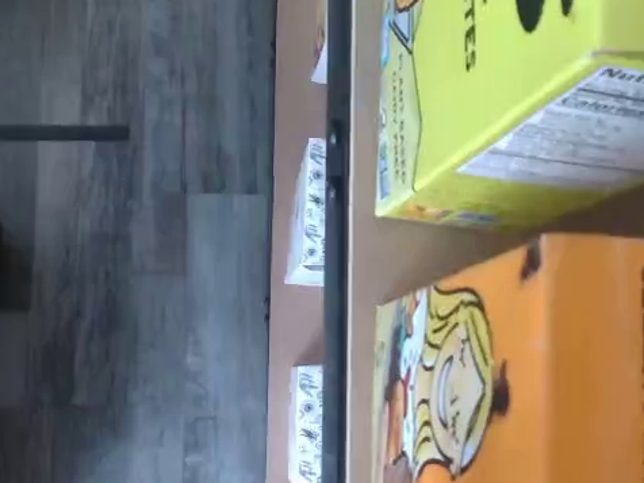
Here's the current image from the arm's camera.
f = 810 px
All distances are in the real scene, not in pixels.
distance between the point at x=451, y=108 and the point at x=313, y=479	0.564 metres
the point at x=628, y=131 depth	0.156 metres
the point at x=451, y=108 observed depth	0.192 metres
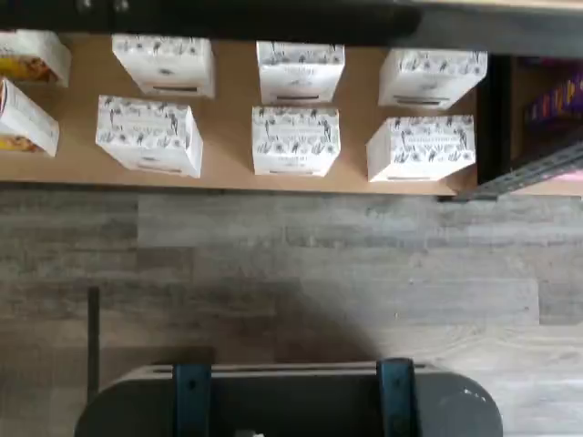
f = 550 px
distance between the point at x=82, y=256 and the point at x=69, y=122	0.232 metres
the point at x=137, y=223 depth	0.988 metres
the point at x=209, y=160 observed depth	0.931 metres
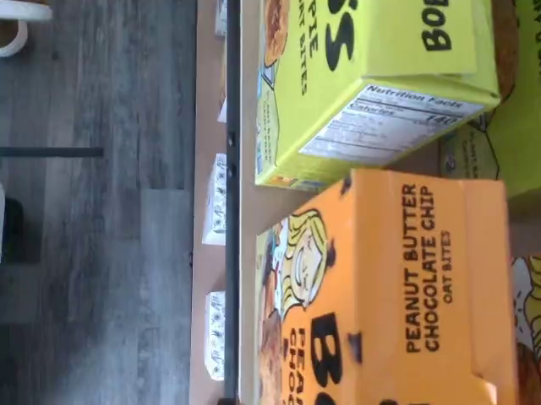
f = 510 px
distance between the point at x=275, y=220 and the point at x=265, y=332	0.073 metres
the point at x=243, y=363 depth	0.274 metres
the point at x=260, y=241 observed depth	0.273 metres
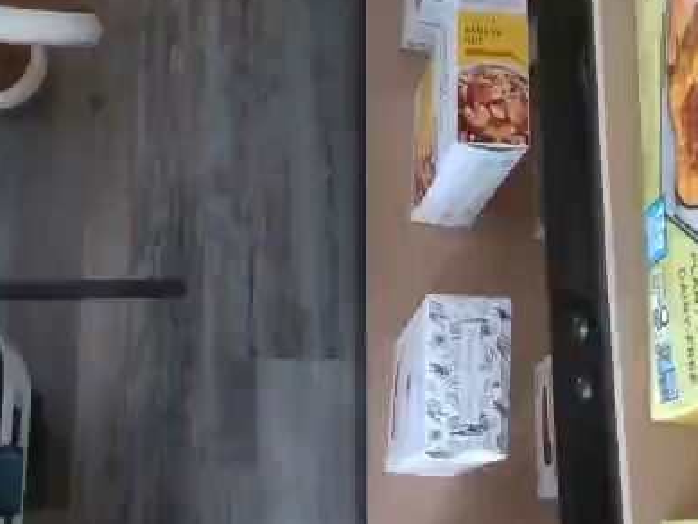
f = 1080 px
distance between the point at x=390, y=517 and the point at x=198, y=137	0.427 metres
the point at x=56, y=494 depth	1.002 metres
the point at x=135, y=300 observed depth	1.051 metres
